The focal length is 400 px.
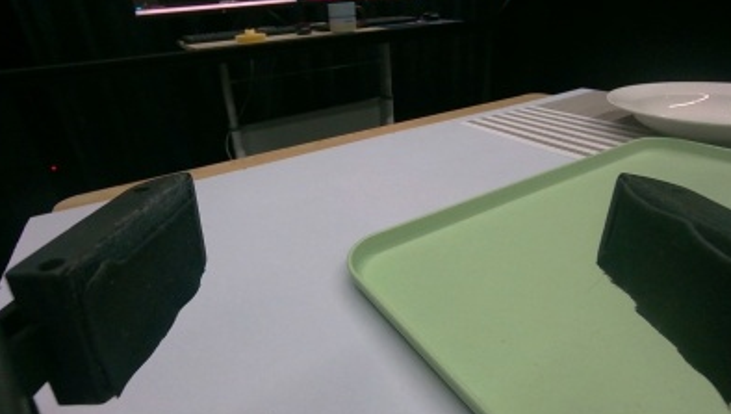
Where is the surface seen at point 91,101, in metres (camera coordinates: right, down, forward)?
(-1.062, -0.411, 1.569)

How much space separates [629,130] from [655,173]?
5.55 inches

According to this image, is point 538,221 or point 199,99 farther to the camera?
point 199,99

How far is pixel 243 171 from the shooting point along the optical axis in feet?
1.503

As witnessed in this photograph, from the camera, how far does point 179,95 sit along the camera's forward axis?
5.533 ft

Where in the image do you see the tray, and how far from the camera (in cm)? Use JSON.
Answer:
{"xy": [537, 284], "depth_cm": 24.3}

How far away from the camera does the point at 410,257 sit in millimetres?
281

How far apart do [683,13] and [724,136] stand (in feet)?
2.000

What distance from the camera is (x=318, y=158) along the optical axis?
1.587 feet

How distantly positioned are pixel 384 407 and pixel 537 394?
0.068 meters

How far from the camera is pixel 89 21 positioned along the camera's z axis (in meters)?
1.617

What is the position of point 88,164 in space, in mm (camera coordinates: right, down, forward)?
(-1112, -172, 1624)

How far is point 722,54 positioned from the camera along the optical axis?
75.0 cm

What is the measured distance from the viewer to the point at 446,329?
219 mm

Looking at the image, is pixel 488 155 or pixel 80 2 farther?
pixel 80 2

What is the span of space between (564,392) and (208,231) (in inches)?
11.04

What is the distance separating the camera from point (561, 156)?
1.413 ft

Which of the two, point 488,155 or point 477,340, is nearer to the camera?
point 477,340
